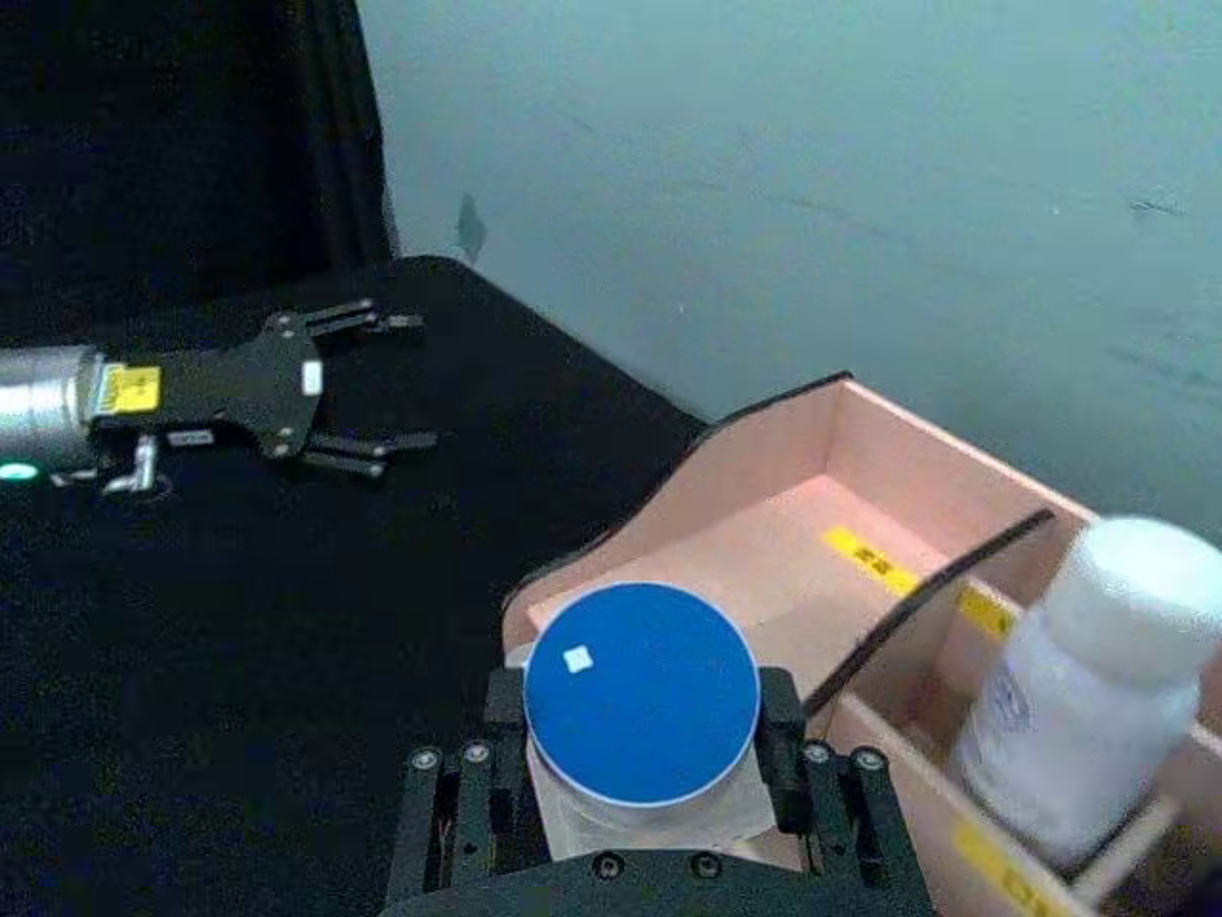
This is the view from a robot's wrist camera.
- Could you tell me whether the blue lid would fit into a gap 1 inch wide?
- Nope.
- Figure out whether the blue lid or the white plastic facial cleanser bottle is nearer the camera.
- The blue lid.
